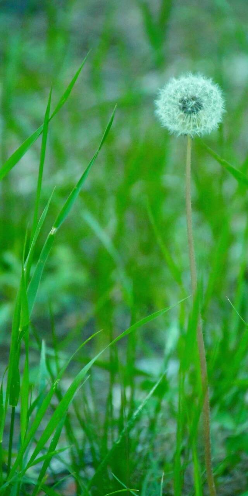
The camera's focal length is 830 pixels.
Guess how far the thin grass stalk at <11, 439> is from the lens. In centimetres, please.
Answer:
51.5 centimetres.
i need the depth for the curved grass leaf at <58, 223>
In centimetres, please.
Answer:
51.7 centimetres.
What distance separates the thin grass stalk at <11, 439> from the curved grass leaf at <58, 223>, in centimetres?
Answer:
13.8 centimetres.
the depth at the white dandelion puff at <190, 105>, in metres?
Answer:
0.500 metres.
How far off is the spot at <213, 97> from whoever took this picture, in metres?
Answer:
0.508 metres.
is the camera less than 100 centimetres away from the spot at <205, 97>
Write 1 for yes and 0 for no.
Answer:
1
